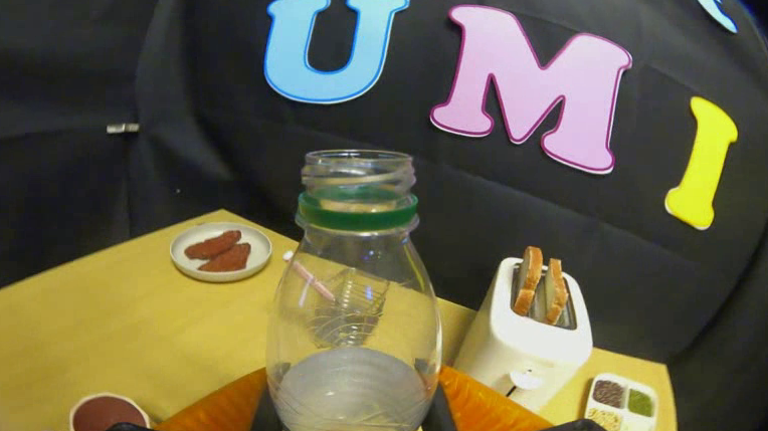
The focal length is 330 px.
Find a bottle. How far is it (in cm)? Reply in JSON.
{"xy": [353, 340], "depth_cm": 9.2}
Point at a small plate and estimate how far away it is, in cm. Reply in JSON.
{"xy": [201, 232], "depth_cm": 65.7}
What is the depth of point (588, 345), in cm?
24.7
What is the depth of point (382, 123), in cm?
59.6
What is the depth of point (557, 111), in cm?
45.5
